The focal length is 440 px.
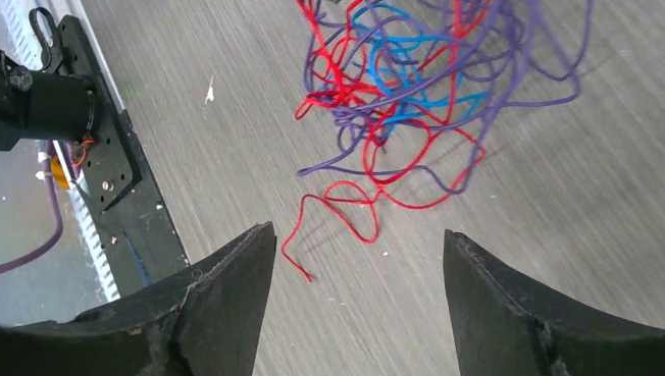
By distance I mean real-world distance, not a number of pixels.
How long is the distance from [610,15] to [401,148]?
131mm

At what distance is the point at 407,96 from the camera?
0.268 m

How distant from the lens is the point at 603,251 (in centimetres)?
21.3

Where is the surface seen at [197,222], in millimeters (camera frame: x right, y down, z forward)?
(-113, 29, 381)

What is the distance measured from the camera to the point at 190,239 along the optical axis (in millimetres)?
387

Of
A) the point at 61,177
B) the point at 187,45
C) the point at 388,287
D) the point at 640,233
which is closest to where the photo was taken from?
the point at 640,233

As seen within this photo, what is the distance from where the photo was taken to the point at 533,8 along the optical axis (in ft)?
0.748

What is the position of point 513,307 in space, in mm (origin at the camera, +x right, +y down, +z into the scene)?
(34, 22, 80)

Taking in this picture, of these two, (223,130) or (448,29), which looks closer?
(448,29)

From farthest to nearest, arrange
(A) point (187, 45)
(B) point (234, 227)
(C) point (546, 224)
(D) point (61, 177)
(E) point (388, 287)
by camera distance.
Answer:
(D) point (61, 177), (A) point (187, 45), (B) point (234, 227), (E) point (388, 287), (C) point (546, 224)

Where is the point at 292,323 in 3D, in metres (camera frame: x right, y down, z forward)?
(-0.029, 0.100, 0.327)

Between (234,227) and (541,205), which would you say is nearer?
(541,205)

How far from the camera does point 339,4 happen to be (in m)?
0.296

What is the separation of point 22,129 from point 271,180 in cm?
22.2

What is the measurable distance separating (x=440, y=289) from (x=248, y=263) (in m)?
0.173

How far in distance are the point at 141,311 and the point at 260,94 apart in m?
0.274

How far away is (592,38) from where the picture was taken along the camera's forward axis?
21.3 centimetres

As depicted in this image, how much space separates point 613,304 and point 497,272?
15.7 centimetres

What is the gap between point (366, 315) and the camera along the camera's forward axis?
29.2cm

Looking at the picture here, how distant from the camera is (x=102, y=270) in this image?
1.498 ft

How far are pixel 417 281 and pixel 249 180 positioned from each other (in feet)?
0.502

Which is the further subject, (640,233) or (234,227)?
(234,227)

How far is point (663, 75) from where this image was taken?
0.197m
